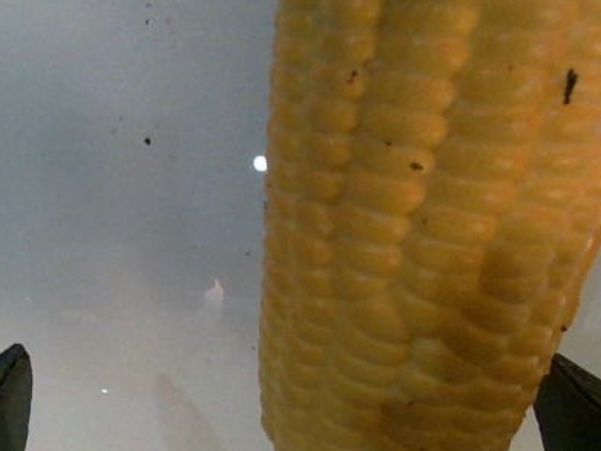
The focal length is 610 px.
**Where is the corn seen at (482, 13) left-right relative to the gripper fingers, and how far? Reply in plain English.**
Roughly 16 mm to the right.

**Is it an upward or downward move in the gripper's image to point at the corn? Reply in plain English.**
Go up.

